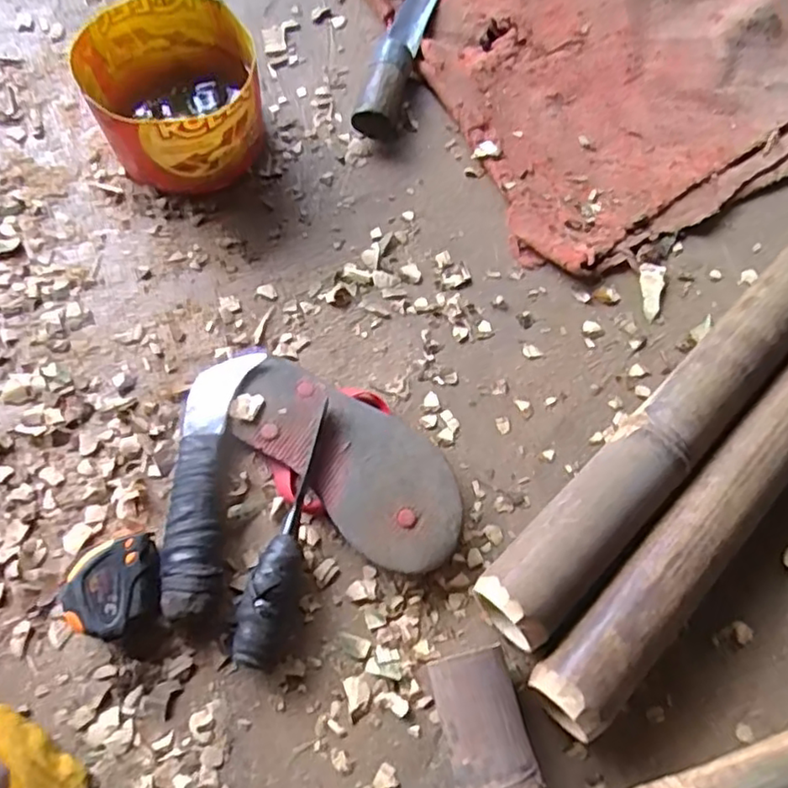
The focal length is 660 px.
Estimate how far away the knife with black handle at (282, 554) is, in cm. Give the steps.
Opposite edges: (325, 402), (275, 664)
Physical size ≈ 20.3 cm
Size in the image = sqrt((325 - 275)^2 + (664 - 402)^2) = 267 px
Depth = focal length * physical size / size in the image = 660 * 20.3 / 267 = 50.2 cm
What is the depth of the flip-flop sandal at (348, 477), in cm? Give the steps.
Opposite edges: (256, 367), (452, 554)
Physical size ≈ 21.6 cm
Size in the image = sqrt((452 - 256)^2 + (554 - 367)^2) = 271 px
Depth = focal length * physical size / size in the image = 660 * 21.6 / 271 = 52.6 cm
